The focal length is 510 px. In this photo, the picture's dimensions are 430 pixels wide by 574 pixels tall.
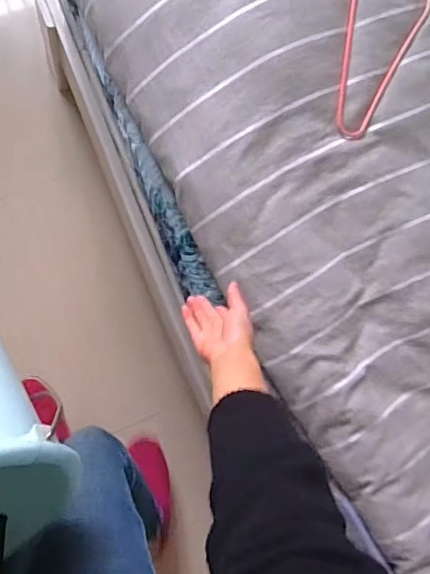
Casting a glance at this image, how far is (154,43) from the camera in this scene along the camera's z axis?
0.692m

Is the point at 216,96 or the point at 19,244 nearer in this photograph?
the point at 216,96

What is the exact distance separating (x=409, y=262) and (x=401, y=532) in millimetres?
361

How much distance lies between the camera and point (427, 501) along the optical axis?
2.392 ft

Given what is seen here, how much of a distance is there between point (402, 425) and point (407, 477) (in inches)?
2.62

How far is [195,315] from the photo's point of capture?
26.23 inches

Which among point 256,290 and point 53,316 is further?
point 53,316

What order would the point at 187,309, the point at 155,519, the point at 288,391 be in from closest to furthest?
the point at 187,309 < the point at 288,391 < the point at 155,519

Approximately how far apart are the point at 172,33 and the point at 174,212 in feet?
0.811

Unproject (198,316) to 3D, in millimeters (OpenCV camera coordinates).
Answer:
(-24, 37, 671)

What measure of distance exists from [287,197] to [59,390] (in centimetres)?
71.9

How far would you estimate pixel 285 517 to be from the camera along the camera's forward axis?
328mm

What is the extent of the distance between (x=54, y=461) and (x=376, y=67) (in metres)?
0.637

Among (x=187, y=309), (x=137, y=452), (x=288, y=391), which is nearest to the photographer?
(x=187, y=309)

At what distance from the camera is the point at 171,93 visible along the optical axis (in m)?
0.697

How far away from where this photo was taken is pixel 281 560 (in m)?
0.299

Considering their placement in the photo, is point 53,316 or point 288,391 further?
point 53,316

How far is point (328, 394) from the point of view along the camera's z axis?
0.704m

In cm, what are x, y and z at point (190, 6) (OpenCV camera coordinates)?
(-3.5, -38.0, 68.0)

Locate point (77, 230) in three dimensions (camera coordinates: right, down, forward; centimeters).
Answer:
(-32.6, -13.4, 117.6)

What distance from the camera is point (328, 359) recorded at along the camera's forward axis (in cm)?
71.9

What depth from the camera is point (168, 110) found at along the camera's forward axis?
700mm

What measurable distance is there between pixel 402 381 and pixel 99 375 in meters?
0.654
